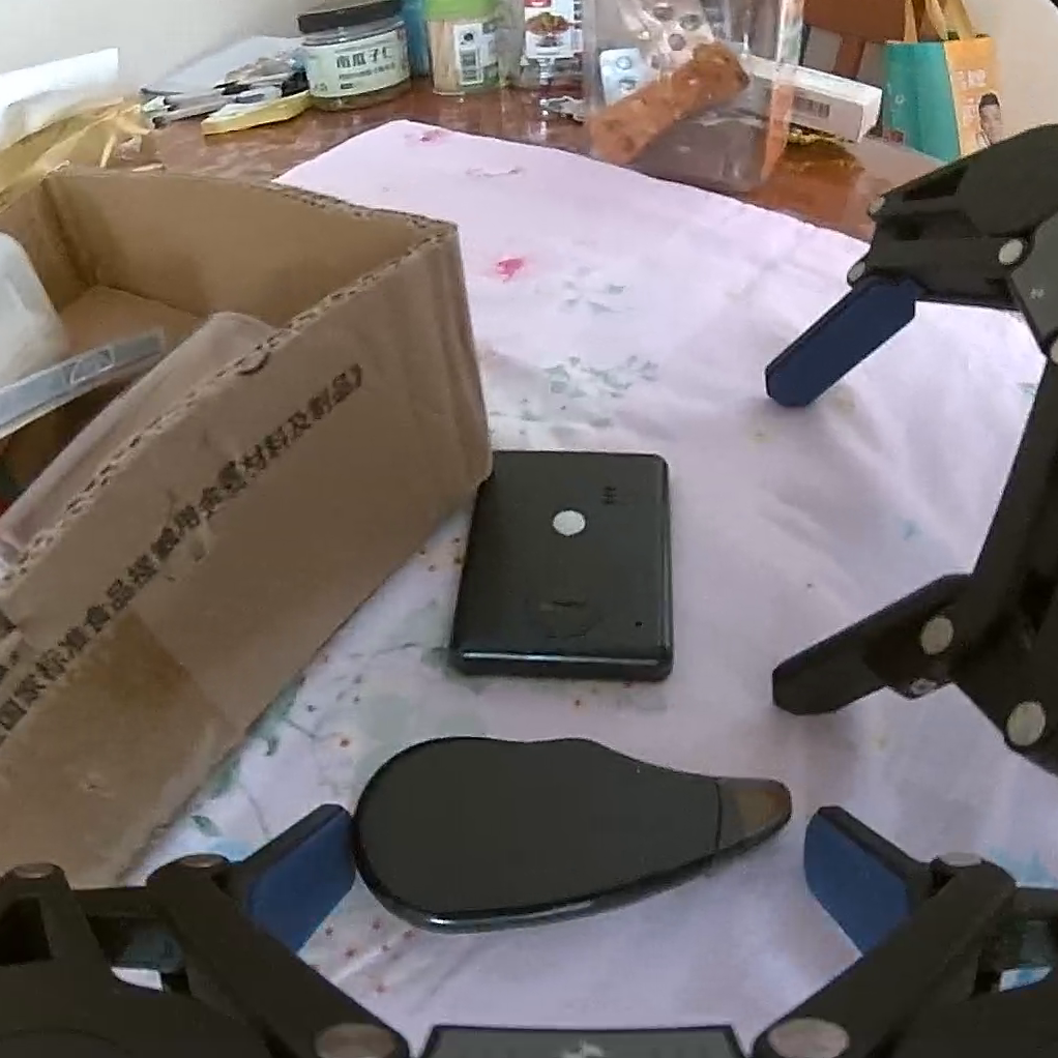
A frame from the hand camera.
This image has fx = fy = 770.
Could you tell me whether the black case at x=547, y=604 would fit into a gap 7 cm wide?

Yes.

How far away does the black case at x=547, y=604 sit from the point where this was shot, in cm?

Approximately 17.4 cm.

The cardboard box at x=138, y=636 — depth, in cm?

Approximately 11.8 cm.

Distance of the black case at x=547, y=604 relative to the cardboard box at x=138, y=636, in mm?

Approximately 89 mm.

